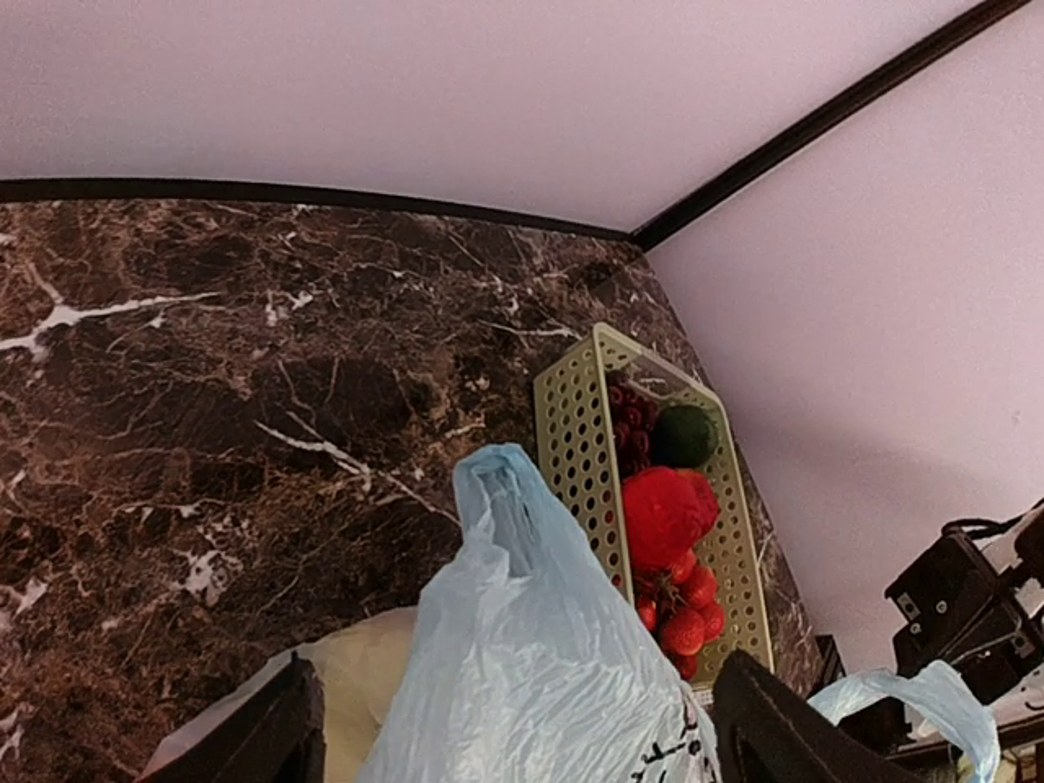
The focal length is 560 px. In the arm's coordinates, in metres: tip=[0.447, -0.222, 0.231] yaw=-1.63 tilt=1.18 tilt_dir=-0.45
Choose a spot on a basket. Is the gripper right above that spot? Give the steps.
Basket: pixel (575, 424)
Going straight down, the gripper lands at: (229, 694)
Error right in the image ≈ 0.205 m
Error up in the image ≈ 0.212 m
Image right, in the arm's axes = (cos(yaw), sin(yaw)) = (cos(-1.63), sin(-1.63)) = (-0.059, -0.998)
Image up, in the arm's axes = (-sin(yaw), cos(yaw)) = (0.998, -0.059)
Move = error right × image right + error up × image up = 0.205 × (-0.059, -0.998) + 0.212 × (0.998, -0.059) = (0.199, -0.217) m
Goal = tip + move = (0.447, -0.222) + (0.199, -0.217) = (0.646, -0.439) m
Distance to move = √(0.199² + (-0.217)²) = 0.294 m
Lined up (within 0.02 m)? 0.294 ≥ 0.02, so no
